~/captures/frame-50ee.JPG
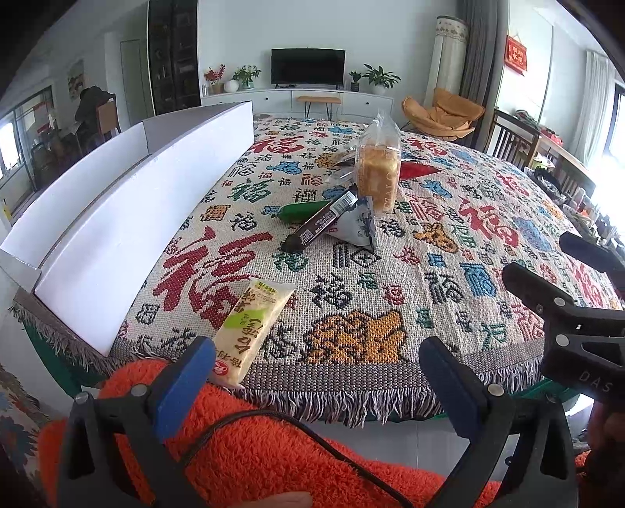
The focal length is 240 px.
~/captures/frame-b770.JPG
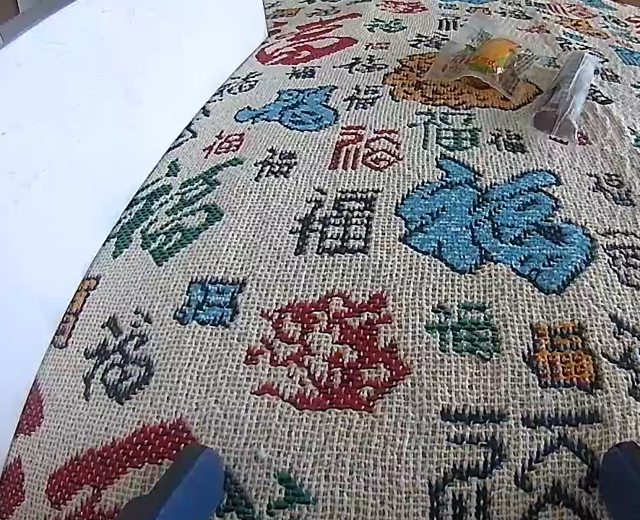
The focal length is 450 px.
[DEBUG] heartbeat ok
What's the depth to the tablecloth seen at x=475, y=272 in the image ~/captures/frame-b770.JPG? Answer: 14.3cm.
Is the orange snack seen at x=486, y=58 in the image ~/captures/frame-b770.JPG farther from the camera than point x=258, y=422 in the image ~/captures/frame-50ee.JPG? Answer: Yes.
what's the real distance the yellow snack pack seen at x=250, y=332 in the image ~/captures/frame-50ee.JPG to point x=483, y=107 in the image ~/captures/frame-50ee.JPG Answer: 278.6cm.
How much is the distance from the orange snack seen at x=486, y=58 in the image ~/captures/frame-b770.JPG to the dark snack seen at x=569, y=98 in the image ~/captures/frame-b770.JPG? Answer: 5.4cm.
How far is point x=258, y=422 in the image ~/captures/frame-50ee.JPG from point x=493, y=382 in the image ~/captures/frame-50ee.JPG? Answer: 19.7cm.
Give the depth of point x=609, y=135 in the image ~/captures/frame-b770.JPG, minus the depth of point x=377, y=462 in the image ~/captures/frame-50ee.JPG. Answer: 7.8cm.
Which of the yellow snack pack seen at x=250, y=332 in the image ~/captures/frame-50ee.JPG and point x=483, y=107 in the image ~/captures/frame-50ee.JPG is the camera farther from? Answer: Point x=483, y=107 in the image ~/captures/frame-50ee.JPG.
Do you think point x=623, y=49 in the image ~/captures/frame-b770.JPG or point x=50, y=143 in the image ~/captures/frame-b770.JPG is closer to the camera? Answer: Point x=50, y=143 in the image ~/captures/frame-b770.JPG.
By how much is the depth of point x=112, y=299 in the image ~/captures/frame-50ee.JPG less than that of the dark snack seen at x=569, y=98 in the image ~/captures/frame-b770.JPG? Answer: 3.7cm.
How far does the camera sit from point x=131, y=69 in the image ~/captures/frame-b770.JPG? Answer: 18.9cm.
